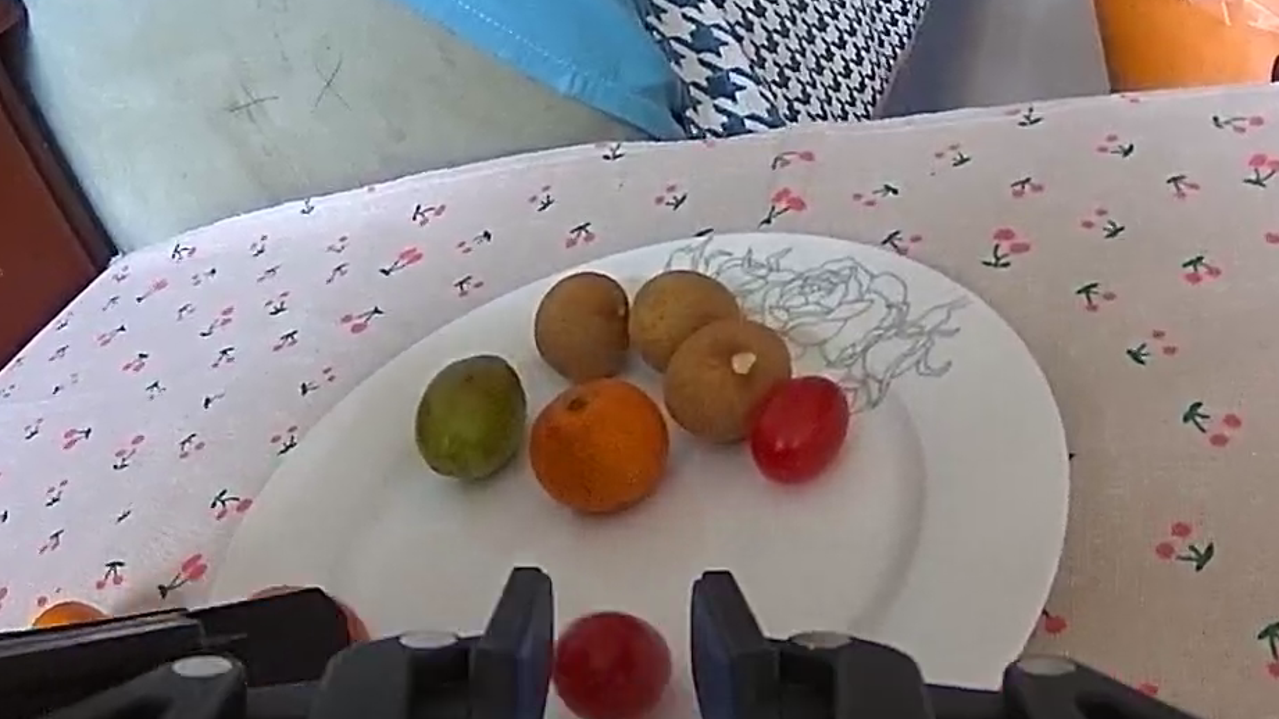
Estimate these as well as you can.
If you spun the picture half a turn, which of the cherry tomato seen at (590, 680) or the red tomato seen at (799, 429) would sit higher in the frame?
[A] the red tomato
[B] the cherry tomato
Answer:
B
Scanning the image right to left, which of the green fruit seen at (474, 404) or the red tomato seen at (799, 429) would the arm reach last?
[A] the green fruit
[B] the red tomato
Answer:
A
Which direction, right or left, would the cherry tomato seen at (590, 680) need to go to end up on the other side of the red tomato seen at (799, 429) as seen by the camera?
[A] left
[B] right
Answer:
B
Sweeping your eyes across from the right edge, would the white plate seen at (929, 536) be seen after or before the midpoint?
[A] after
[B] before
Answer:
B
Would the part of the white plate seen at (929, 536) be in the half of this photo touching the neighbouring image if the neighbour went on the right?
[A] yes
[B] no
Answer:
A
